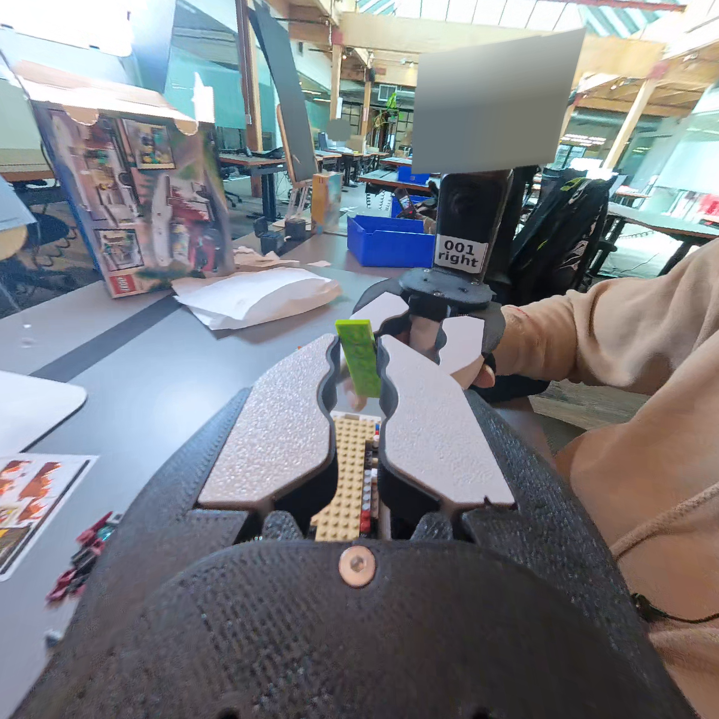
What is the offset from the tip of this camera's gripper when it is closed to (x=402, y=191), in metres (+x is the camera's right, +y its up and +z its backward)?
(0.194, 0.755, -1.232)

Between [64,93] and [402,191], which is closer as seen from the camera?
[64,93]

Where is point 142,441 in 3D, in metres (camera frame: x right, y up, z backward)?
(-0.213, -0.081, -0.297)

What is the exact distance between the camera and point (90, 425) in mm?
306

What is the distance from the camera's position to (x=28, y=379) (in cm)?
34.1

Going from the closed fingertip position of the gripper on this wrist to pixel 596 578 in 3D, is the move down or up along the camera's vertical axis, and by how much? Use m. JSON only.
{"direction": "down", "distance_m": 0.047}

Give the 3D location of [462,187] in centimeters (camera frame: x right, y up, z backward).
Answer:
(6.8, 11.3, -19.9)

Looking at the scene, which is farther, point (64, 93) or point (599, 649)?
point (64, 93)

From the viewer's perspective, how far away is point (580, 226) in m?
1.02

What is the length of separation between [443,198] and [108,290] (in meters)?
0.57

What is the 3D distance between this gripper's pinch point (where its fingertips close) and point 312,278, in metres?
0.43

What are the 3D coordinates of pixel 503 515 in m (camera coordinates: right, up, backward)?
(0.029, -0.032, -0.062)

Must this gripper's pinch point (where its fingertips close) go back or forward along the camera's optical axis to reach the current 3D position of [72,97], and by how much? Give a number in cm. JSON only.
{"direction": "forward", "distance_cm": 28.0}

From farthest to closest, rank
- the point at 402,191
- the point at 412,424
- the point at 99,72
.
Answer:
the point at 402,191, the point at 99,72, the point at 412,424

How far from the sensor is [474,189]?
0.20 m

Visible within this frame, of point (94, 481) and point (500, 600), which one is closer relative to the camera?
point (500, 600)

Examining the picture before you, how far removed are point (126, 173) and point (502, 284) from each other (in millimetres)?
1028

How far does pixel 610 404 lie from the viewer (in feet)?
5.51

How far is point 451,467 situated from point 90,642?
6.8 centimetres

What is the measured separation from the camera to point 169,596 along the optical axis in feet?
0.15

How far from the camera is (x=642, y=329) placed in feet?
1.05

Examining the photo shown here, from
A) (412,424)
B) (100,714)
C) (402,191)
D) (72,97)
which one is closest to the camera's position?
(100,714)

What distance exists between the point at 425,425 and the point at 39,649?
0.27 m

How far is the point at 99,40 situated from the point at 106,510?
28.42 inches

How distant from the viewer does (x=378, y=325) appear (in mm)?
193

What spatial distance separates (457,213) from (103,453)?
1.215 ft

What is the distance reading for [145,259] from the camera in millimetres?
517
